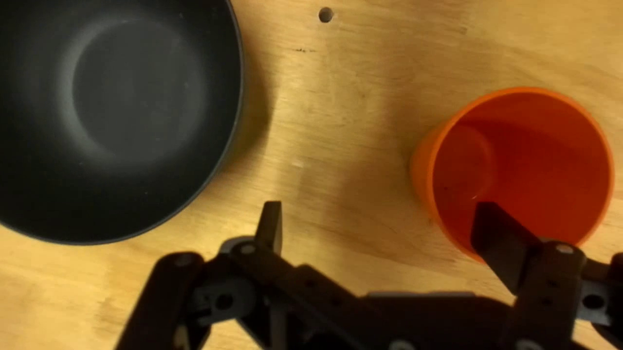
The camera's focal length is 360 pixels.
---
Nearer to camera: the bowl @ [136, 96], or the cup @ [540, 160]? The cup.
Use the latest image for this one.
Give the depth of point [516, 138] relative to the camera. 20.9 cm.
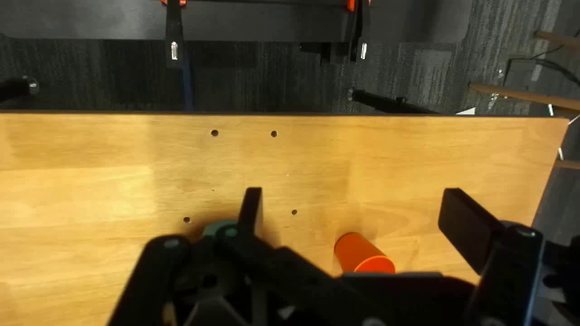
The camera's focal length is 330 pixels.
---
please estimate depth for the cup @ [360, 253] 51.0 cm.
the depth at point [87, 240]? 44.9 cm.
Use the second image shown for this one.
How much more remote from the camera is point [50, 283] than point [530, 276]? 37.0 cm.
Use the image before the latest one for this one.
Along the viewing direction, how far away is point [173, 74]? 24.2 cm.
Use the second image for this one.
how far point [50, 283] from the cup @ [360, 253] 44.1 cm.
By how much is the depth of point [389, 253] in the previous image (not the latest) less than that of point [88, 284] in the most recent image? 22.1 cm.
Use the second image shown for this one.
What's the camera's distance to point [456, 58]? 146.8 cm.
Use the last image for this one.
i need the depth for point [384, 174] 53.8 cm.
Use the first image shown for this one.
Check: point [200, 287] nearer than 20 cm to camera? Yes.
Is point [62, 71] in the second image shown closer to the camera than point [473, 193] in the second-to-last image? No.
